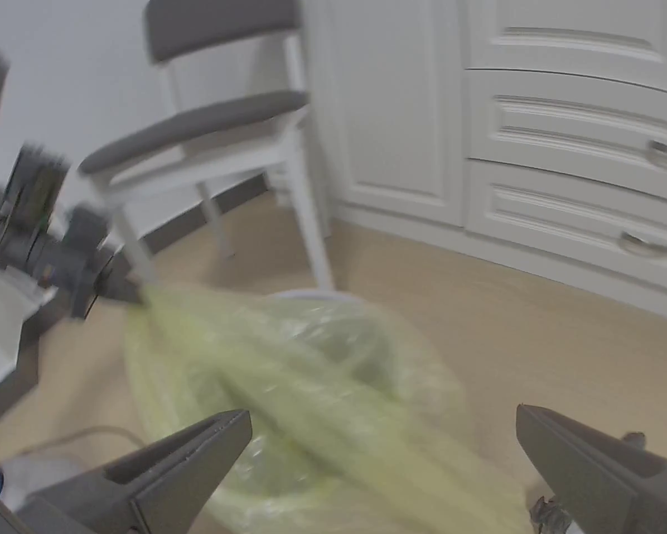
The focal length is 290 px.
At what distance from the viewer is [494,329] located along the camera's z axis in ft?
1.653

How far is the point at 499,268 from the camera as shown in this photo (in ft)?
2.094

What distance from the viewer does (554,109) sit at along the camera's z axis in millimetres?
377

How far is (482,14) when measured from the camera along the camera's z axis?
368 millimetres

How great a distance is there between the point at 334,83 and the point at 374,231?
0.440 m

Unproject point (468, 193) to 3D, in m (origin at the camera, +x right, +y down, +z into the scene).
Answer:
(0.301, -0.167, 0.599)

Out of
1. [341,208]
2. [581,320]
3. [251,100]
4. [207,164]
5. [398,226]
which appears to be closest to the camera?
[251,100]

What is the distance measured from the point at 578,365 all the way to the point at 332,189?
800mm

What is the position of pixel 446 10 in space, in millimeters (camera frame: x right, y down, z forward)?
(192, -482, 403)

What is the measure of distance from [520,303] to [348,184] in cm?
57.0

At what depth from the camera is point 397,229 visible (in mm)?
823

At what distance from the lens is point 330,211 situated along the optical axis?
999 millimetres

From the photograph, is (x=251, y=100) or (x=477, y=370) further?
(x=477, y=370)

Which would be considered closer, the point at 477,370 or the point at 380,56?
the point at 477,370

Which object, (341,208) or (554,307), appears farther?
(341,208)

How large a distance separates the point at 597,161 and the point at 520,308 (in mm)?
330

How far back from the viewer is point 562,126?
15.00 inches

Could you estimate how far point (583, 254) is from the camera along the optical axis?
46.8 centimetres

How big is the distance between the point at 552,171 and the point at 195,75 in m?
1.217

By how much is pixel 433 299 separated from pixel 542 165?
14.12 inches

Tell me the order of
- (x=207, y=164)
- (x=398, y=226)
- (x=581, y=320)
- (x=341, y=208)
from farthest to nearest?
1. (x=341, y=208)
2. (x=398, y=226)
3. (x=581, y=320)
4. (x=207, y=164)

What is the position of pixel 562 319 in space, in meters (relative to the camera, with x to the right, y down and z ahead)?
(0.463, 0.109, 0.474)

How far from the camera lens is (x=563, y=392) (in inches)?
14.26
